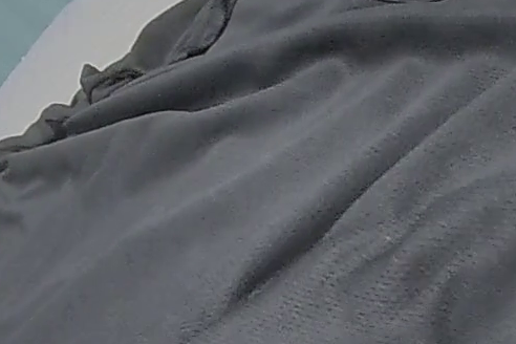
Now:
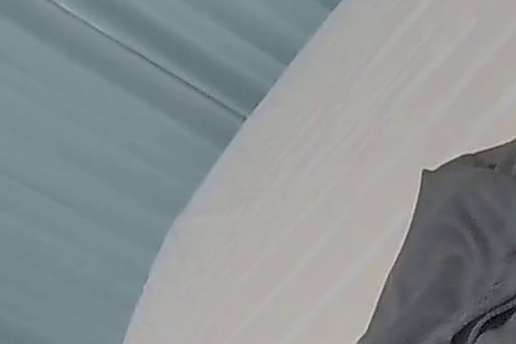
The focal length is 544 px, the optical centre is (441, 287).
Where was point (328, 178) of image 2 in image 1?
out of view
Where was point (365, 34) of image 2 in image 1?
out of view
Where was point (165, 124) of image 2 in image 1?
out of view
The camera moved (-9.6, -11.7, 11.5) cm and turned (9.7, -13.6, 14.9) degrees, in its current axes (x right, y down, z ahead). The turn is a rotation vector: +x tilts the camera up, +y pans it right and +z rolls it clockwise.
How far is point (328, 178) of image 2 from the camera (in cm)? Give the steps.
In image 1: out of view, so can't triangulate
Depth by eye ≈ 51.3 cm
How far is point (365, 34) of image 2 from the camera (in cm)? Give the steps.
In image 1: out of view, so can't triangulate
Depth by eye ≈ 72.7 cm
